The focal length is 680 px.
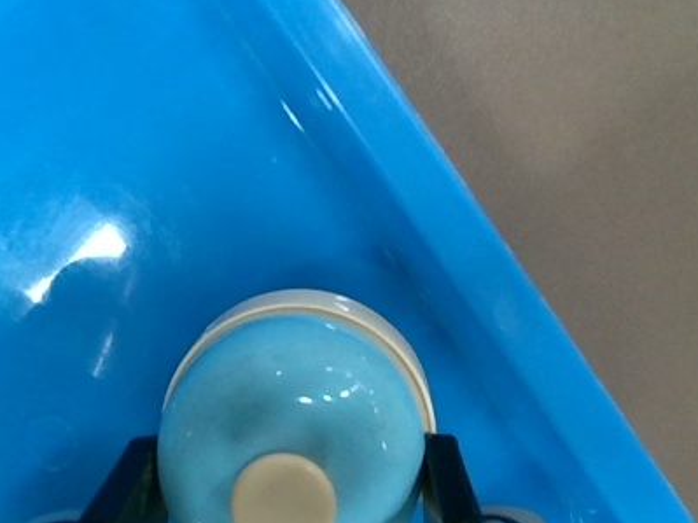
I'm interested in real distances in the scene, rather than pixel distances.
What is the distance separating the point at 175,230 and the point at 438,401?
8.6 cm

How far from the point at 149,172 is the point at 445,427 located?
0.353 ft

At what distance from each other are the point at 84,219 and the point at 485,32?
11.8 cm

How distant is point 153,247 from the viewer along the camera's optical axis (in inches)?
7.27

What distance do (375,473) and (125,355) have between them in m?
0.091

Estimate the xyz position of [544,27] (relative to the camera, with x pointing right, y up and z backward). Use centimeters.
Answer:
(5.0, 6.1, -17.2)

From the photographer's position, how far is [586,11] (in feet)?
0.559

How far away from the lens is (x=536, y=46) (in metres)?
0.173

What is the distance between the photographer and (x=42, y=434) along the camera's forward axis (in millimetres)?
197

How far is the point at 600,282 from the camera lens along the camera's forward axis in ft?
0.605

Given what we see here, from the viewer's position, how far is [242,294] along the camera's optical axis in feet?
0.612

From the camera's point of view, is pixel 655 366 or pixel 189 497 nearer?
pixel 189 497

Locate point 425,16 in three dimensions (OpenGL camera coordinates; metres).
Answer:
(0.020, 0.063, -0.172)

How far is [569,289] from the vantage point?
18.5 centimetres

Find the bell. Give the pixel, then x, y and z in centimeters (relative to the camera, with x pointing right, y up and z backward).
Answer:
(294, 464), at (-1.0, -3.7, -12.6)

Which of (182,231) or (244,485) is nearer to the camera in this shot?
(244,485)

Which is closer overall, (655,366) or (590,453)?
(590,453)

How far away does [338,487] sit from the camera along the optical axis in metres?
0.130
